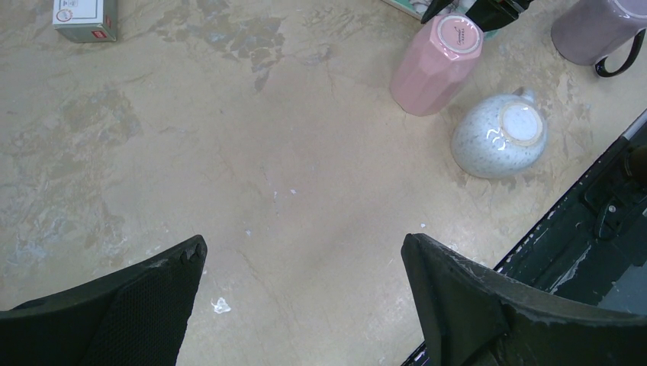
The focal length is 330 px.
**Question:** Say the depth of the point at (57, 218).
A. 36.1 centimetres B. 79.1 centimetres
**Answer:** A

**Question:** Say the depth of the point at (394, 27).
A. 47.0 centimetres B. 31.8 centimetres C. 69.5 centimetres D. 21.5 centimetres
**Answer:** A

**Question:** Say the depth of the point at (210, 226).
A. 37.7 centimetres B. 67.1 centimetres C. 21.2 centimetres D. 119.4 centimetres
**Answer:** A

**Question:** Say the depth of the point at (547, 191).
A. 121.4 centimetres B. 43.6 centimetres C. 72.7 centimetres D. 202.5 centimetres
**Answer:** B

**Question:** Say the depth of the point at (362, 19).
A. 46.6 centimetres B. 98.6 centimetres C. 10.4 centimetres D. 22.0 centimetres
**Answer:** A

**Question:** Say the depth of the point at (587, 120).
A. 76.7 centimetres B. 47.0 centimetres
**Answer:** B

